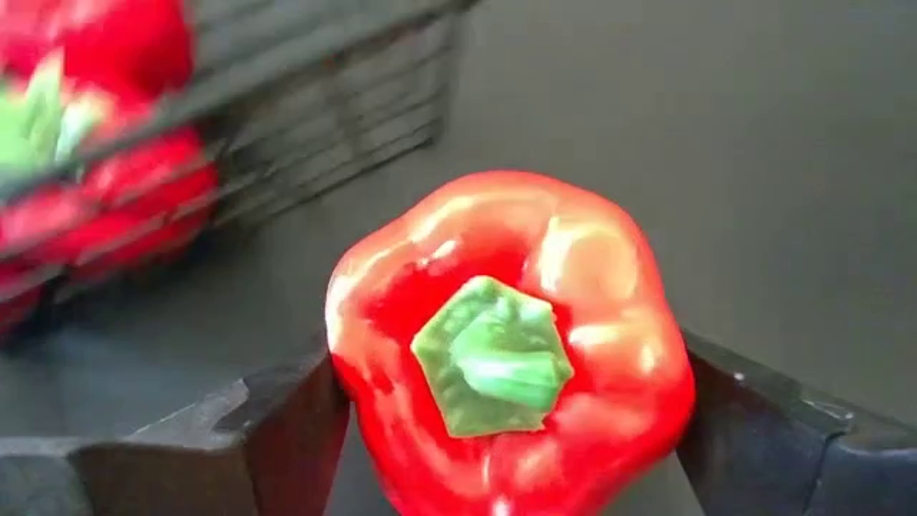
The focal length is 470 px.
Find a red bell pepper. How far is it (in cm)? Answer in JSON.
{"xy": [507, 337], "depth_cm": 8.1}
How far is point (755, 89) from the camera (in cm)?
21.2
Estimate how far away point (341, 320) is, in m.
0.088
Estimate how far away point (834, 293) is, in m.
0.183
